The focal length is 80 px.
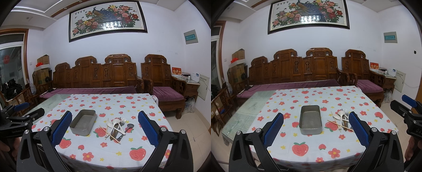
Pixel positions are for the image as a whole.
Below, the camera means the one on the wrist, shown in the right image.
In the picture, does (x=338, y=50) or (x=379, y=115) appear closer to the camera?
(x=379, y=115)

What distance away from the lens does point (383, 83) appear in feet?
3.647

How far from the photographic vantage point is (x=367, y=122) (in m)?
0.430

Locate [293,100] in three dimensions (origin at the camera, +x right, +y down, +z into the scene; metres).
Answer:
(-0.210, 0.094, 0.728)

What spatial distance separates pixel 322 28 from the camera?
131.5cm

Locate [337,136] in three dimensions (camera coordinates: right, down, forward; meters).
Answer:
(0.113, 0.246, 0.371)

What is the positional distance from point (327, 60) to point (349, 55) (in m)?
0.511

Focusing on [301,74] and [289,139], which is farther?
[301,74]

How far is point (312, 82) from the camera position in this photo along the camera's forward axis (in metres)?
1.490

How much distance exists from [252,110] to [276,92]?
0.395 m

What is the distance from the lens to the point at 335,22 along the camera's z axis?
1.243m

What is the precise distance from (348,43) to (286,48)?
1329 millimetres

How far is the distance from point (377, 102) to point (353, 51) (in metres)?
1.165

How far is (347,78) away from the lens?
3.398 feet

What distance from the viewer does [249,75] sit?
4.919ft

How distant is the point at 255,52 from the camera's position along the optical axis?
1.394m

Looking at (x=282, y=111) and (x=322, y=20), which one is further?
(x=322, y=20)
